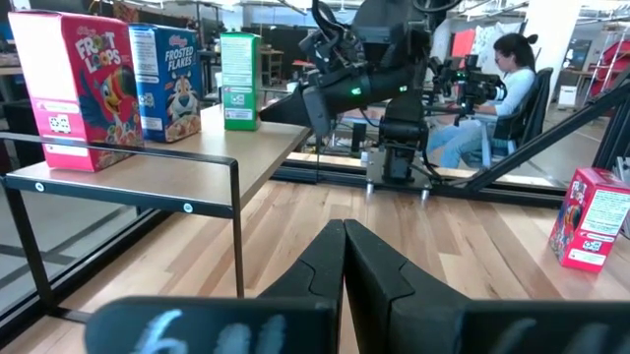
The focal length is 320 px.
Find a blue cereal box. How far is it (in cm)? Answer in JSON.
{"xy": [167, 70], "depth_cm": 33.3}
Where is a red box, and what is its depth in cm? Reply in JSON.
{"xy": [594, 210], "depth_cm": 39.6}
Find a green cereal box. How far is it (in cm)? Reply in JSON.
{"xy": [239, 43], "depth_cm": 40.5}
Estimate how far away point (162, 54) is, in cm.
32.2
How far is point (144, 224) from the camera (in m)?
0.45
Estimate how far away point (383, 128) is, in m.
0.60
